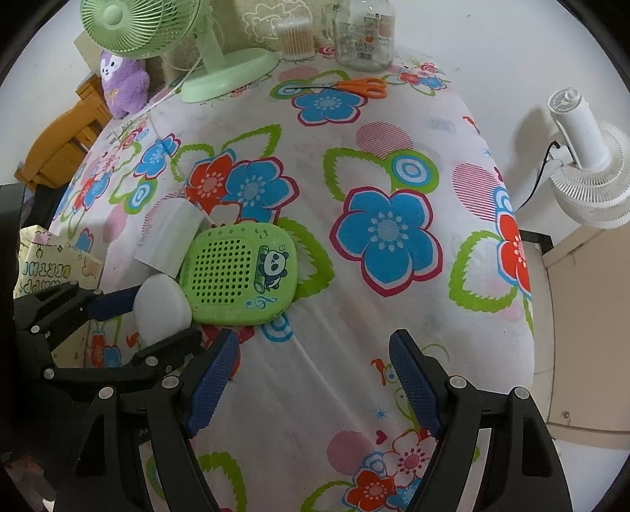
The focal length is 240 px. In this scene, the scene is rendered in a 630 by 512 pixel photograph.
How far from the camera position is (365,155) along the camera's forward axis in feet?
0.625

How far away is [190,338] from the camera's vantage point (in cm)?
13.6

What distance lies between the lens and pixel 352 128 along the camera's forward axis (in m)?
0.205

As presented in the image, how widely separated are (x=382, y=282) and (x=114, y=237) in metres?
0.272

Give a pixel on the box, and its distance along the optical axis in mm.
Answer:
[169, 240], 150 mm

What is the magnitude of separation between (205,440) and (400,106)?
0.360 meters

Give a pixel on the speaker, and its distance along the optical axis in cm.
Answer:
(240, 271), 16.0 cm

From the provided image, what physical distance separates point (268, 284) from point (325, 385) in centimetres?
7.2

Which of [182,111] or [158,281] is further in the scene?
[182,111]

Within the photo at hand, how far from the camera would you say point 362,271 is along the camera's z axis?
157 mm

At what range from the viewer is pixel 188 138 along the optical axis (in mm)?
237

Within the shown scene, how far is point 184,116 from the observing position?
26.2 cm

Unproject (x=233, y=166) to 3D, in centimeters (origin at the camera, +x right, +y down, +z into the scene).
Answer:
(-7.5, -9.7, 20.5)

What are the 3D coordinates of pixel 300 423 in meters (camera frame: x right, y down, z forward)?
(-0.008, 0.095, 0.128)

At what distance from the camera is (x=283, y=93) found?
0.801 feet

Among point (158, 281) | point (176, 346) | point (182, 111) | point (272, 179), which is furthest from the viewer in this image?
point (182, 111)

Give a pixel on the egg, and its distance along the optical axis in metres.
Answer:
(161,307), 0.138 metres

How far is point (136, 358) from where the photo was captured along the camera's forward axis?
0.317ft

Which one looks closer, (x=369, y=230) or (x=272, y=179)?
(x=369, y=230)

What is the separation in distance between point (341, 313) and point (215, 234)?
10.8 cm
